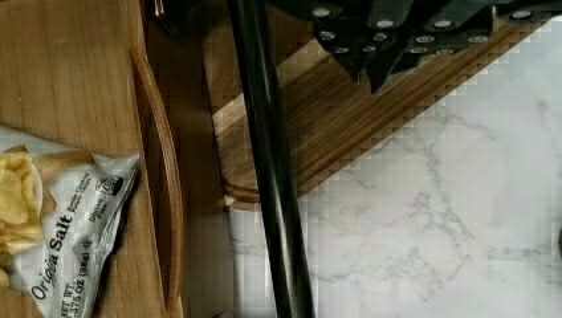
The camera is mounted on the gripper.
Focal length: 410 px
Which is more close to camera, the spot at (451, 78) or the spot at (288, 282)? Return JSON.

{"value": "spot at (288, 282)"}

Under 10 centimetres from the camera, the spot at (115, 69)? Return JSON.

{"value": false}

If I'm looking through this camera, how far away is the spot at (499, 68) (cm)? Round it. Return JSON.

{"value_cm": 29}

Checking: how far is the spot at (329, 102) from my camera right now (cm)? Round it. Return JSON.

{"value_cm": 30}

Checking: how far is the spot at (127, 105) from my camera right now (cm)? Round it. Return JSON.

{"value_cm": 30}

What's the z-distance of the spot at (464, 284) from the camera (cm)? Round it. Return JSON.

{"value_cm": 29}

